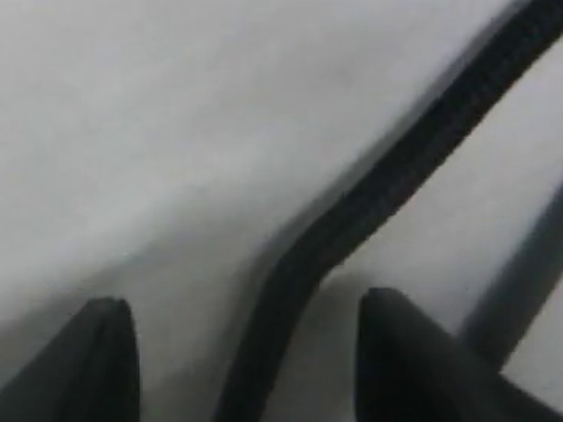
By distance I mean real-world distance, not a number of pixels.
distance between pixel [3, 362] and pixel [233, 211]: 2 in
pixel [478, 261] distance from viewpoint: 5 in
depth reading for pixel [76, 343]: 4 in
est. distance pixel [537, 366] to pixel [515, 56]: 2 in
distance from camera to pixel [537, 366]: 6 in
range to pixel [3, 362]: 6 in
